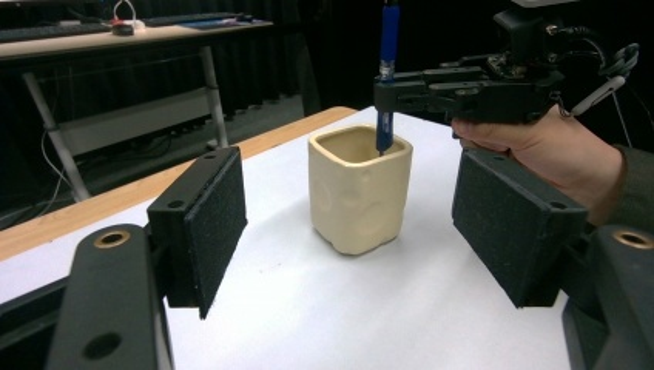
measured depth of pixel <68, 73> = 159 centimeters
camera depth of pixel <65, 133> = 141 centimeters
camera depth of pixel <528, 127> = 26 centimeters
distance from camera to pixel <540, 235> = 7 centimeters
pixel <404, 174> distance to camera = 31 centimeters
pixel <222, 40> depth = 123 centimeters
